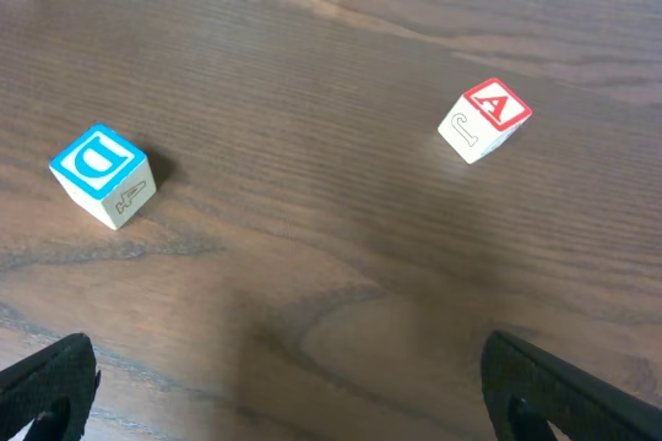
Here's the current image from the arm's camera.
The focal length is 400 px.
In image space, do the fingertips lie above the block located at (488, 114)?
No.
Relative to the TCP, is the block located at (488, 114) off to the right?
Yes.
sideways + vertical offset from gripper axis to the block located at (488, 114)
Right: 0.107 m; up: 0.035 m.
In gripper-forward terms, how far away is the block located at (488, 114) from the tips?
~0.141 m.
